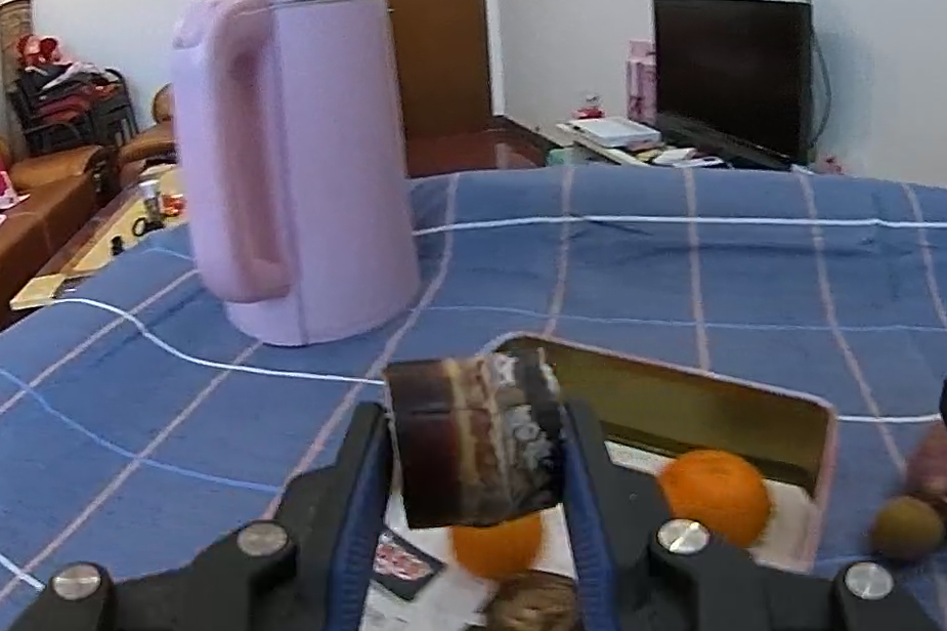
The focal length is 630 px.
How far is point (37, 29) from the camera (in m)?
3.32
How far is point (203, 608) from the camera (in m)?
0.06
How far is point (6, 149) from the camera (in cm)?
282.5
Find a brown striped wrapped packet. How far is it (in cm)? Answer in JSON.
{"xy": [473, 440], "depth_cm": 10.3}
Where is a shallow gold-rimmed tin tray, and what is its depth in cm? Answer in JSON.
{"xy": [706, 396], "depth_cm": 23.6}
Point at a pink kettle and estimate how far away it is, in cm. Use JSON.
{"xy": [296, 161], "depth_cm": 33.1}
